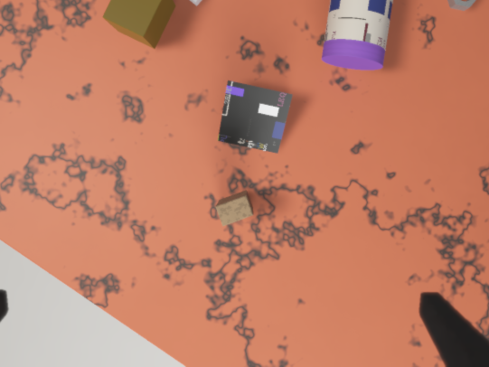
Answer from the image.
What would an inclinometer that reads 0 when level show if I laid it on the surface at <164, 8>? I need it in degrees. 90
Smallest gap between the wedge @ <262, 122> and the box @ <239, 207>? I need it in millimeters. 41
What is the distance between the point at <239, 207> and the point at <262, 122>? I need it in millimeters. 89
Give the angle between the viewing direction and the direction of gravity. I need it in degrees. 4
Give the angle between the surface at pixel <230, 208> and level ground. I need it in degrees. 0
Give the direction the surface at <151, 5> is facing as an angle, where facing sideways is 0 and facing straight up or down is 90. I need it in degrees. 89
